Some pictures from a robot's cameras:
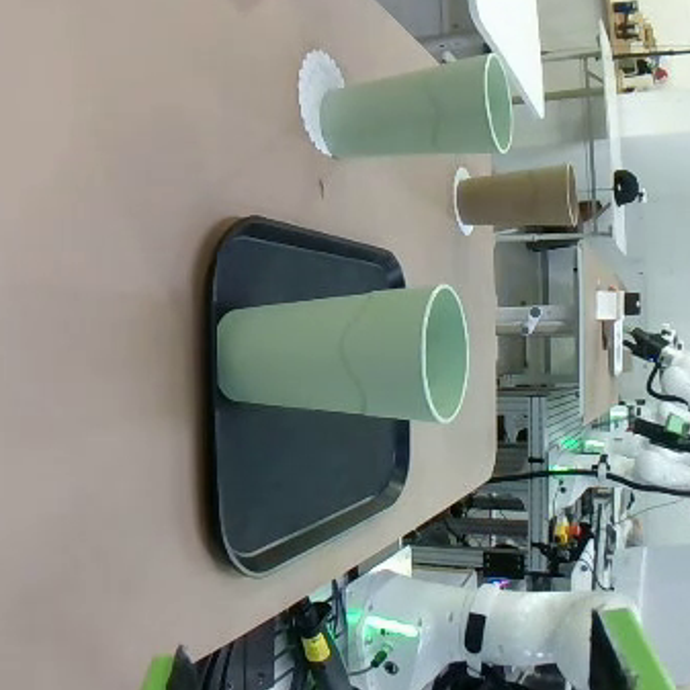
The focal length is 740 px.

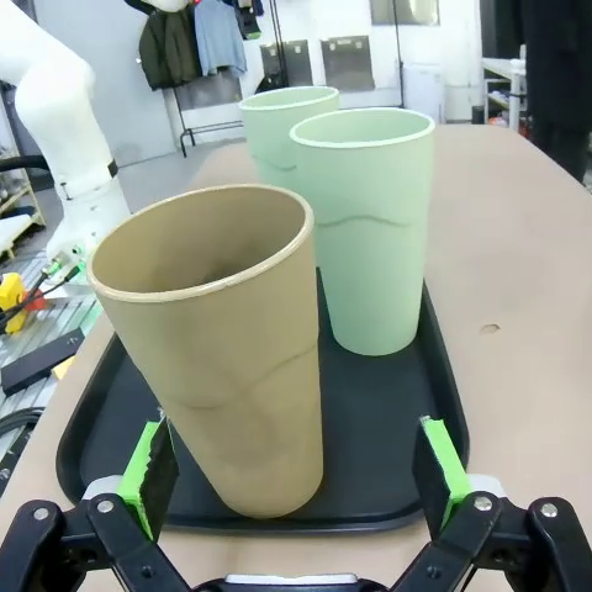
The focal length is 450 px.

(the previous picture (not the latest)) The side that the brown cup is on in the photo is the right.
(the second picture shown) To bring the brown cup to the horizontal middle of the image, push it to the right.
